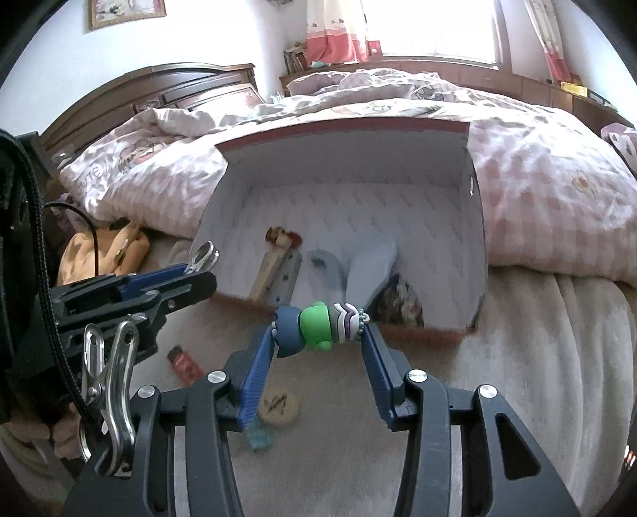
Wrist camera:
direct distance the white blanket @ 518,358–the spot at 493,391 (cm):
13
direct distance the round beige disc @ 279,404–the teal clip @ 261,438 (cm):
3
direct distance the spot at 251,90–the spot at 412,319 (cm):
200
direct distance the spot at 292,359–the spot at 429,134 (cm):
23
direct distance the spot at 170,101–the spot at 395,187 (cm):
146
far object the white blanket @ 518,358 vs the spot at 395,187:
spot at 395,187
